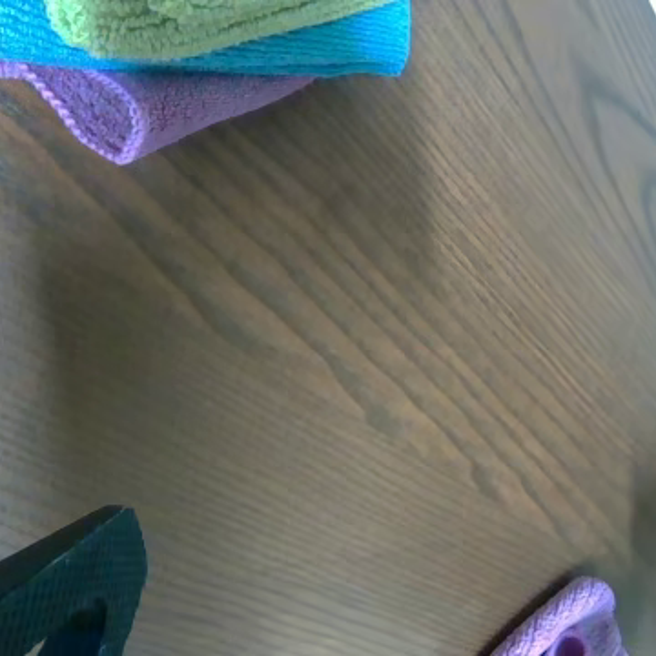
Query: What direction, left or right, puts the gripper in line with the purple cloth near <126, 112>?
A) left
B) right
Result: A
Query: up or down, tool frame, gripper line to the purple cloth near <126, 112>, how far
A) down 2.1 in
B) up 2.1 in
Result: B
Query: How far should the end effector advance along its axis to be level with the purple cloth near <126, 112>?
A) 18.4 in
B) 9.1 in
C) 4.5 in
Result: C
